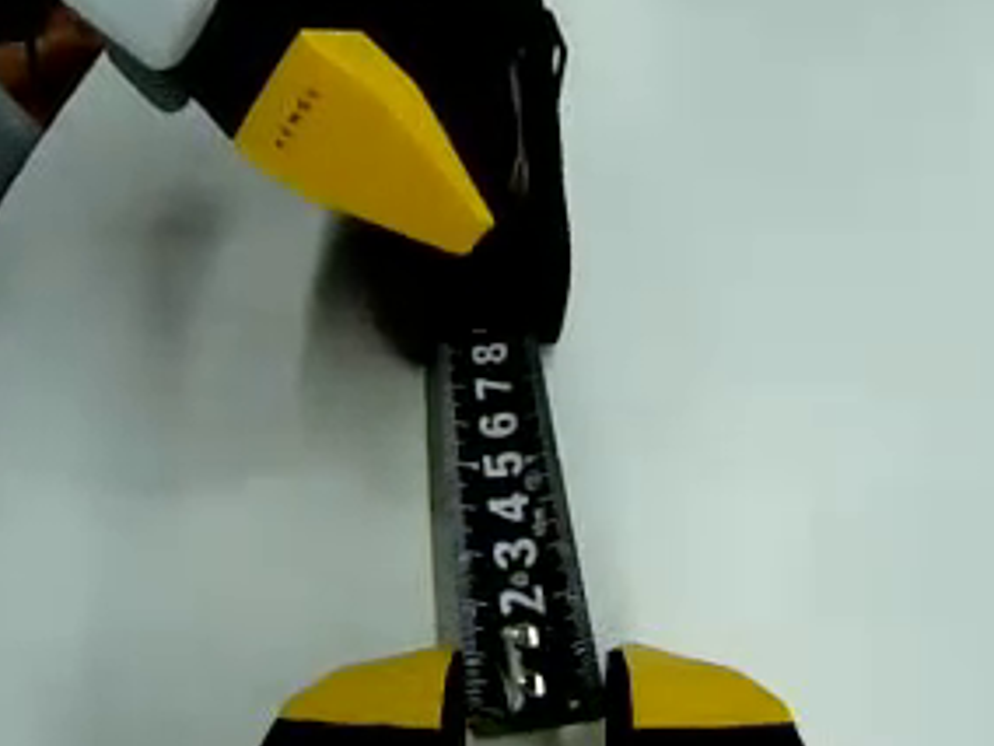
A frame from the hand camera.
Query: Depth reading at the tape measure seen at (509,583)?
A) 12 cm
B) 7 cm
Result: A)
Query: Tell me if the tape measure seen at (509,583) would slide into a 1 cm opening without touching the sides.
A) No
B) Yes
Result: A)
